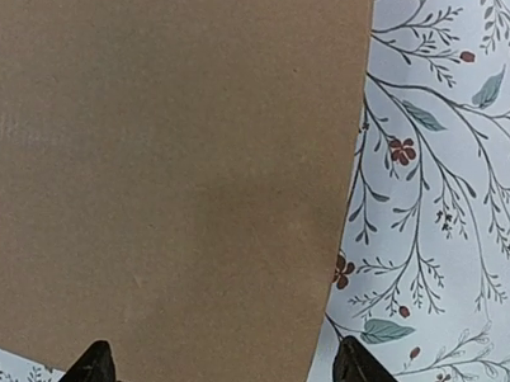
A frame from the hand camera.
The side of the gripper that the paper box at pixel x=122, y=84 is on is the left.
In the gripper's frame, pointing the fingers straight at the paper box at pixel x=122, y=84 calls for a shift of 4.0 cm left and 3.5 cm up.
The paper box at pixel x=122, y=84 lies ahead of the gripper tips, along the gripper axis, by 10.4 cm.
